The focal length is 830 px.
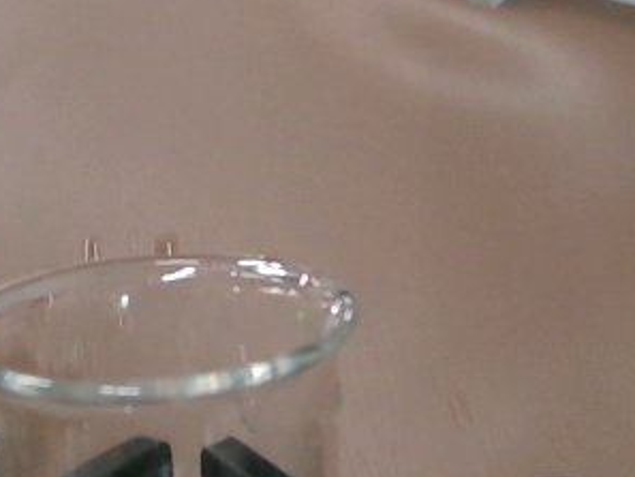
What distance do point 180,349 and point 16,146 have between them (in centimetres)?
53.9

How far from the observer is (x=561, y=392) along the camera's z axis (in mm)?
332

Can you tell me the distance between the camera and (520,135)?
0.424 metres

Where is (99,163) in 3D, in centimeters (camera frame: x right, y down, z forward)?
(-15.1, -5.2, 56.2)

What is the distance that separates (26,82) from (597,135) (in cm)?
49.0

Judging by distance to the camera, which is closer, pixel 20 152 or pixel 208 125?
pixel 208 125

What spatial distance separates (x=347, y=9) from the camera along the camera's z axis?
0.564m

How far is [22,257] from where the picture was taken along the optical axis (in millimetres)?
524

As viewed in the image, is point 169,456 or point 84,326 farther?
point 84,326

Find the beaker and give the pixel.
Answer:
(142, 362)

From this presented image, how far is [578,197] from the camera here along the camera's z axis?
386 millimetres

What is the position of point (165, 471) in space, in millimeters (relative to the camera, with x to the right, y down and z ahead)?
(-16, 24, 90)

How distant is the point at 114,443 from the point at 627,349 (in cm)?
28.2

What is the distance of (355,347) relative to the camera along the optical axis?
38.1cm

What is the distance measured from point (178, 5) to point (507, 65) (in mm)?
324

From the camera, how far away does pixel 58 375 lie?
12.6 centimetres

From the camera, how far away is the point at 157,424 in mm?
89

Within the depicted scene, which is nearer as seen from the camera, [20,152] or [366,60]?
[366,60]
